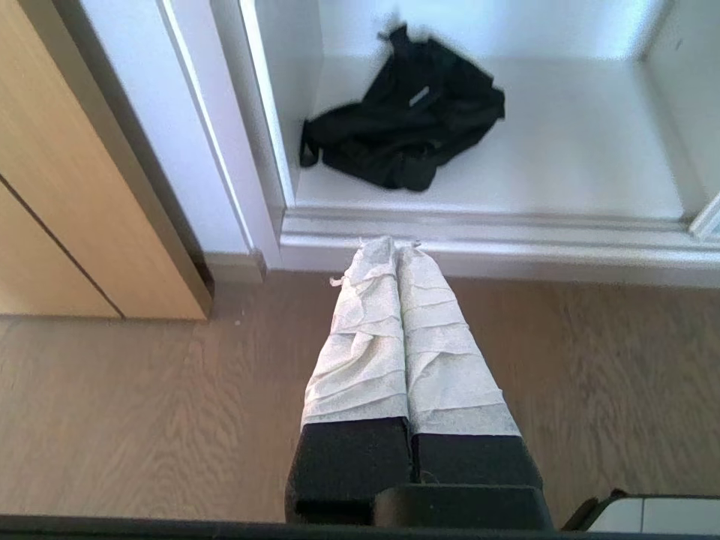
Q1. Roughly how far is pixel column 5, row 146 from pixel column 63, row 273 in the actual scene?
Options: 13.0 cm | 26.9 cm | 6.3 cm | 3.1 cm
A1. 26.9 cm

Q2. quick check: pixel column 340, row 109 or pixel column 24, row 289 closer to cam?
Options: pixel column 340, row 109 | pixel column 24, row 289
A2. pixel column 24, row 289

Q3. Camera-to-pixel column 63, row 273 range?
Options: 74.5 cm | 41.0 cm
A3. 74.5 cm

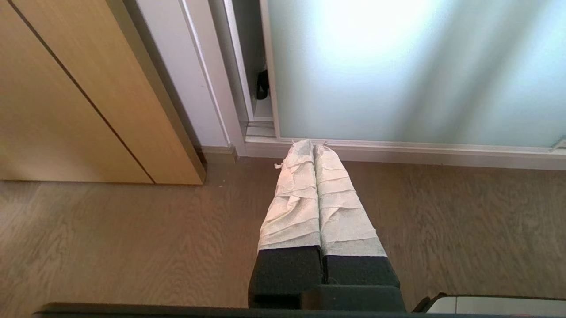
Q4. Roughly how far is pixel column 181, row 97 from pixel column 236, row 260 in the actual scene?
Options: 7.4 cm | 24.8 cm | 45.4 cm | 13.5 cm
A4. 45.4 cm

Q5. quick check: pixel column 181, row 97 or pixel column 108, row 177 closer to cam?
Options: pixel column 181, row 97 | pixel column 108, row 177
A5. pixel column 181, row 97

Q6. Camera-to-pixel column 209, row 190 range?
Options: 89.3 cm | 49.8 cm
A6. 89.3 cm

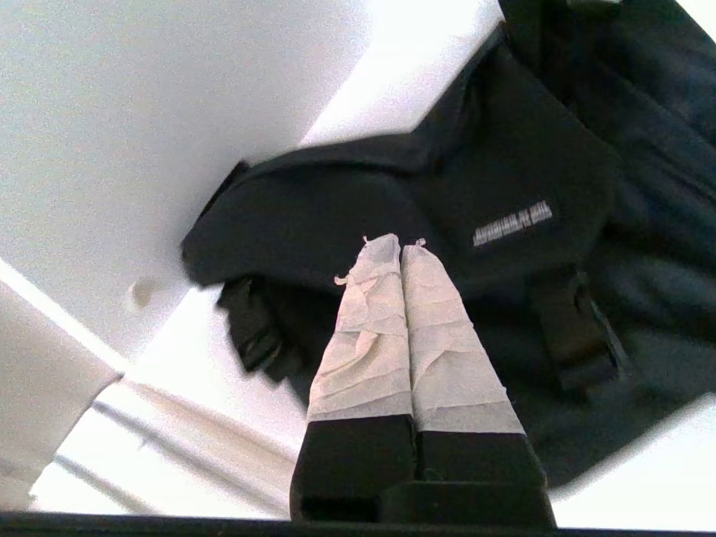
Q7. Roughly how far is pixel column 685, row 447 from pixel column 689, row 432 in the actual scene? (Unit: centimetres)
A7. 0.9 cm

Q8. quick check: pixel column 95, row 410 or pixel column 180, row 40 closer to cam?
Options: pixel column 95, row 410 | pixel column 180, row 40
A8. pixel column 180, row 40

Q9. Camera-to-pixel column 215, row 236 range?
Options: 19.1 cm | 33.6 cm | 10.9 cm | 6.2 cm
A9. 33.6 cm

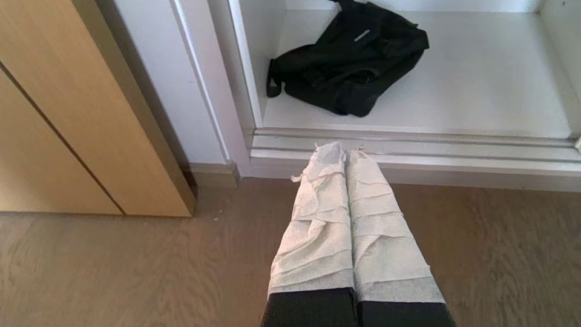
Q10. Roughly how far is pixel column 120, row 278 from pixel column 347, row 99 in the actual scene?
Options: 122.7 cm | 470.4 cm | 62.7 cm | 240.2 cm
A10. 62.7 cm

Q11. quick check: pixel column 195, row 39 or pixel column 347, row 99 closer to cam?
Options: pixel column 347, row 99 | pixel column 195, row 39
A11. pixel column 195, row 39

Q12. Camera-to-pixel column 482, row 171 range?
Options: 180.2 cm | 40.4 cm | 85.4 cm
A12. 85.4 cm

